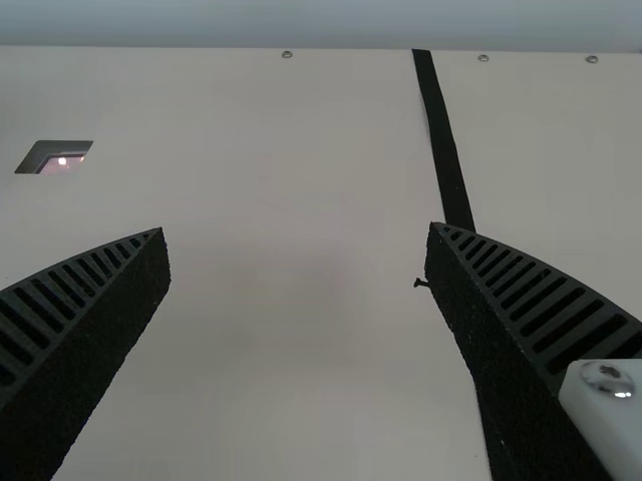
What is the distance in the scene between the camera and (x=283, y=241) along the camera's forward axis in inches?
13.28

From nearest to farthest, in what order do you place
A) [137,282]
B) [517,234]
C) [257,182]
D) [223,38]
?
[137,282] < [517,234] < [257,182] < [223,38]

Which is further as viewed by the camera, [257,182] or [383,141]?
[383,141]

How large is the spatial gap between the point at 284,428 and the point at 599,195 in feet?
1.15

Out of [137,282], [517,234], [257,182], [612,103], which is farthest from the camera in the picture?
[612,103]

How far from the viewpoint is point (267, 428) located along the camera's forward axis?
24.8cm

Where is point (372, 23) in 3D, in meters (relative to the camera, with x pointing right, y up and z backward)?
(0.071, 0.304, -0.549)

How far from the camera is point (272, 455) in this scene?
239mm

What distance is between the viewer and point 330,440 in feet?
0.80

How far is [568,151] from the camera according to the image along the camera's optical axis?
15.93 inches

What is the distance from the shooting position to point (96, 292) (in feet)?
0.29

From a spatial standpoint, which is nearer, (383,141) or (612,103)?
(383,141)

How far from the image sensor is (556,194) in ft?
1.21

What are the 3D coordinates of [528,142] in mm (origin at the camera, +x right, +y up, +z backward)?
(218, 103, -414)

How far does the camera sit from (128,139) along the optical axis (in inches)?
16.46

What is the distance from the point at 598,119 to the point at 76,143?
0.57 m

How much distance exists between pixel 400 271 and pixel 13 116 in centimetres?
46.4

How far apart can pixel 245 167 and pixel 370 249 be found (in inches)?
6.04

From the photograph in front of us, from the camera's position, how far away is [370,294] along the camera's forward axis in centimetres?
30.6

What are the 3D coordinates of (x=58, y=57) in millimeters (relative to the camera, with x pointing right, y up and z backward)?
(-354, 245, -524)

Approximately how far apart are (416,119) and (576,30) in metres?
0.32

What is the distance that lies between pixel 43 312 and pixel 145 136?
388 mm

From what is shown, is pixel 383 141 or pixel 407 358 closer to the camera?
pixel 407 358
